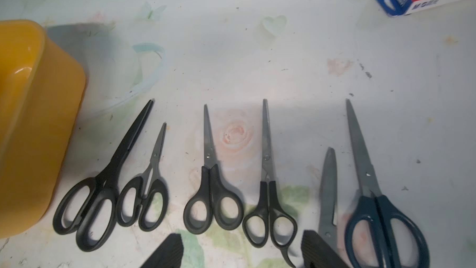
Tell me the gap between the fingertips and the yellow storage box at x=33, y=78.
25 centimeters.
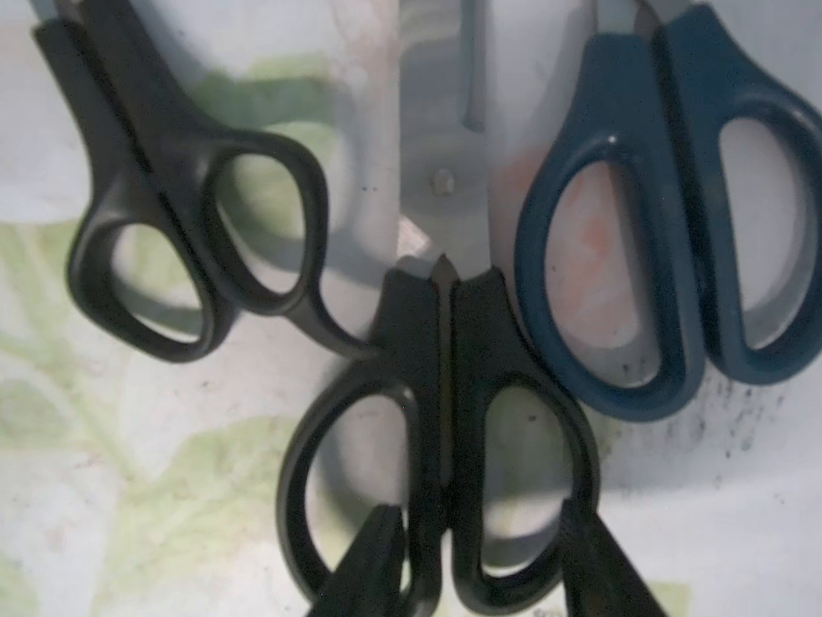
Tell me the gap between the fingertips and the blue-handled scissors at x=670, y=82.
9 centimeters.
